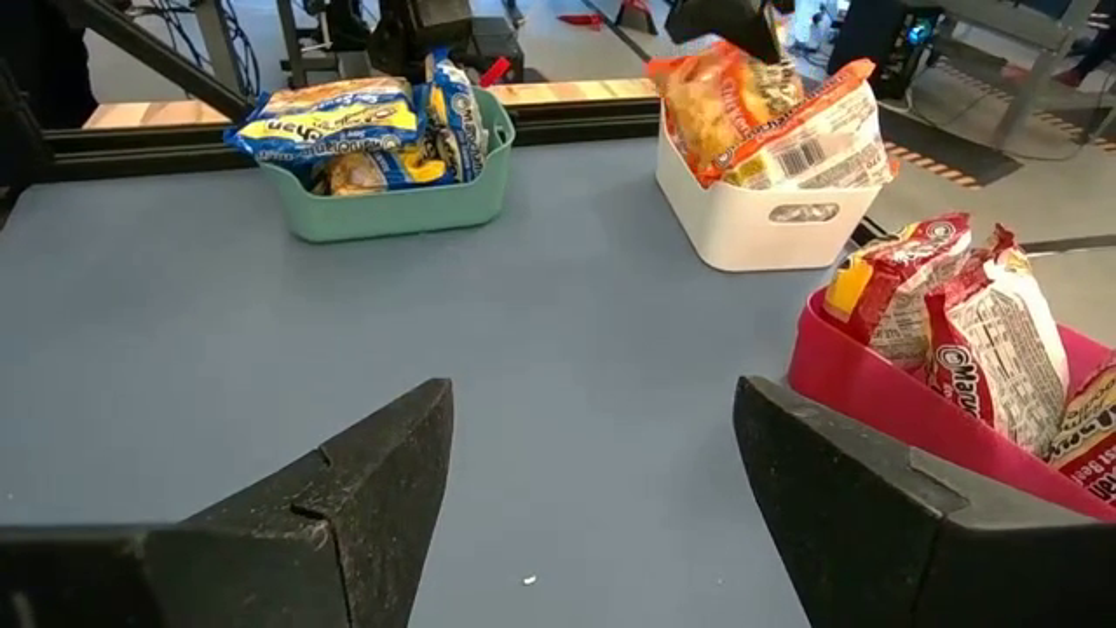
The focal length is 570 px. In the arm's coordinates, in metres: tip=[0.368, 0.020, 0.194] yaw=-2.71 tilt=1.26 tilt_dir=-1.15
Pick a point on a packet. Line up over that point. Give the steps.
Packet: at (998, 368)
Spot straight below the gripper: below the picture
Offset right in the picture ≈ 0.219 m
Offset up in the picture ≈ 0.132 m
Picture right, in the arm's axes = (cos(yaw), sin(yaw)) = (cos(-2.71), sin(-2.71)) = (-0.908, -0.418)
Picture up, in the arm's axes = (-sin(yaw), cos(yaw)) = (0.418, -0.908)
Move = offset right × picture right + offset up × picture up = 0.219 × (-0.908, -0.418) + 0.132 × (0.418, -0.908) = (-0.144, -0.211) m
New position = tip + move = (0.368, 0.020) + (-0.144, -0.211) = (0.224, -0.191) m
Distance to move = √((-0.144)² + (-0.211)²) = 0.255 m
Lined up before the move (within 0.02 m)? 0.255 ≥ 0.02, so no
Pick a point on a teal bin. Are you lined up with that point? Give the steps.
Teal bin: at (326, 218)
Spot straight below the gripper: below the picture
Offset right in the picture ≈ -0.185 m
Offset up in the picture ≈ 0.324 m
Picture right, in the arm's axes = (cos(yaw), sin(yaw)) = (cos(-2.71), sin(-2.71)) = (-0.908, -0.418)
Picture up, in the arm's axes = (-sin(yaw), cos(yaw)) = (0.418, -0.908)
Move = offset right × picture right + offset up × picture up = -0.185 × (-0.908, -0.418) + 0.324 × (0.418, -0.908) = (0.303, -0.217) m
New position = tip + move = (0.368, 0.020) + (0.303, -0.217) = (0.671, -0.197) m
Distance to move = √(0.303² + (-0.217)²) = 0.373 m
Lined up (within 0.02 m)? 0.373 ≥ 0.02, so no
